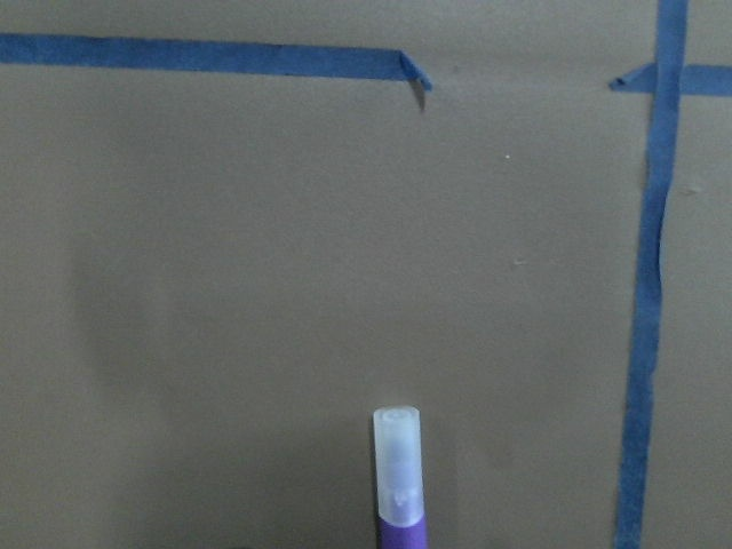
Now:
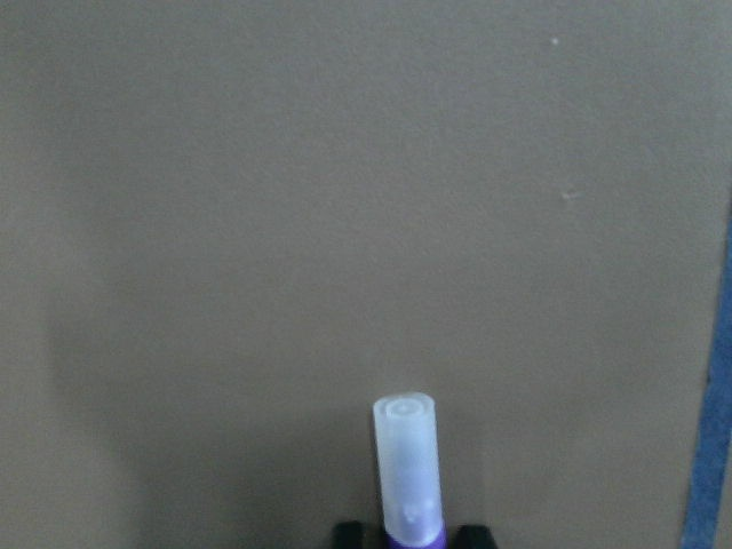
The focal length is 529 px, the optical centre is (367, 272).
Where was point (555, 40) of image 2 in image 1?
[508, 156]
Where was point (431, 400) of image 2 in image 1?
[417, 411]
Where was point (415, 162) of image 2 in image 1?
[410, 234]
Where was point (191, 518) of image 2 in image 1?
[224, 503]
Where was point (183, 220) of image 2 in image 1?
[241, 267]
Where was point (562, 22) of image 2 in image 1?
[512, 144]
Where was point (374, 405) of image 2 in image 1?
[374, 413]
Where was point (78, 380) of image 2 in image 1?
[150, 384]
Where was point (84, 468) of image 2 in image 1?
[145, 456]
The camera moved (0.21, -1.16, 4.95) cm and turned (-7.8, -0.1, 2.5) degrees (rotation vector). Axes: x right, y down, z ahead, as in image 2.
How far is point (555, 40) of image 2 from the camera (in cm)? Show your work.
In image 1: (508, 156)
Lens distortion: small
Without the rotation = (508, 156) rotated by (7.8, 0.1, -2.5) degrees = (508, 71)
Parallax in x = 508 - 555 = -47 px
Pixels from centre = 508 - 367 = 141 px
Depth = (focal length * move right - pixels from centre * move ahead) / parallax = (529 * 0.21 - 141 * 4.95) / (-47) = (111.09 - 697.95) / (-47) = -586.86 / (-47) = 12.5 cm
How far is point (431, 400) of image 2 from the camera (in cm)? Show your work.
In image 1: (417, 411)
Lens distortion: small
Without the rotation = (417, 411) rotated by (7.8, 0.1, -2.5) degrees = (421, 334)
Parallax in y = 334 - 400 = -66 px
Pixels from centre = 334 - 272 = 62 px
Depth = (focal length * move down - pixels from centre * move ahead) / parallax = (529 * (-1.16) - 62 * 4.95) / (-66) = (-613.64 - 306.9) / (-66) = -920.54 / (-66) = 13.9 cm
